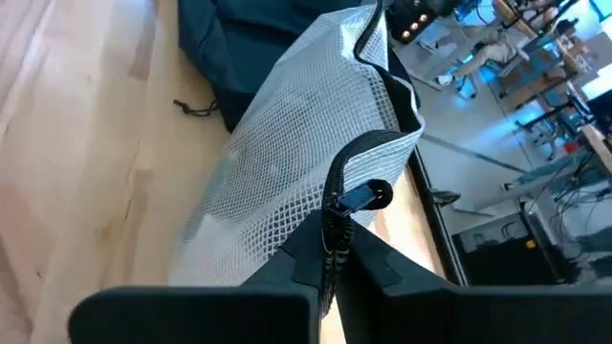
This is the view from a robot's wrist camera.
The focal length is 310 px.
Prompt: Would you say the surface at column 453, row 225 sits under 500 centimetres away from the camera? Answer yes or no.
Response: Yes.

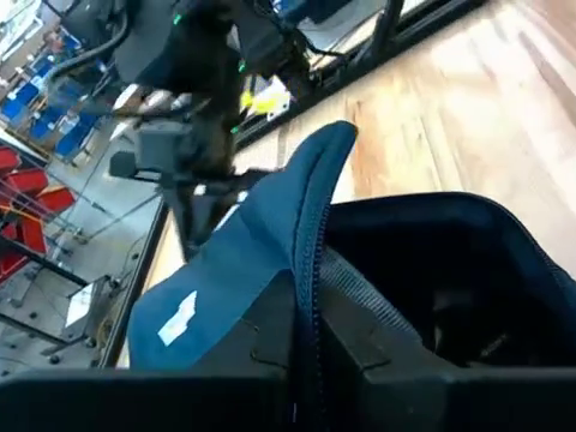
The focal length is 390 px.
Prompt: Would you say the surface at column 480, row 22 sits under 30 centimetres away from the camera? Answer yes or no.
Response: No.

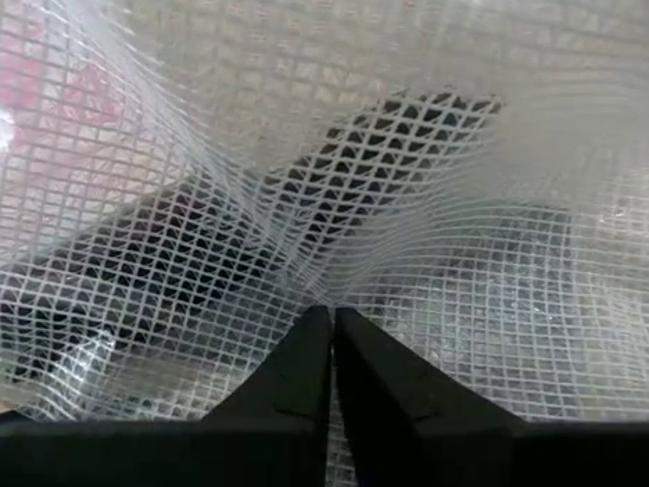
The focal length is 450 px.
Prompt: Would you say the surface at column 142, row 164 sits under 30 centimetres away from the camera? Answer yes or no.
Response: Yes.

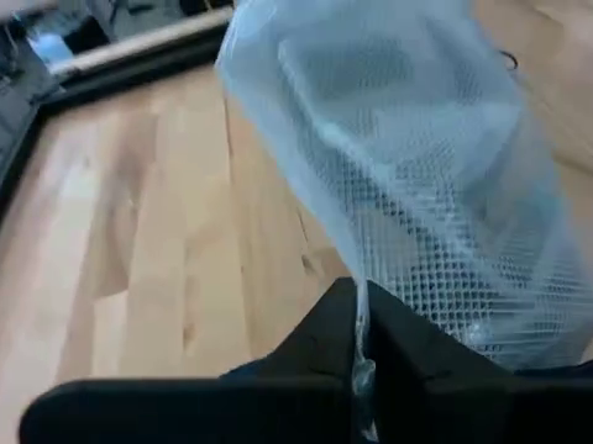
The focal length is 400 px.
Prompt: Would you say the surface at column 187, row 122 sits under 81 centimetres away from the camera? Answer yes or no.
Response: Yes.

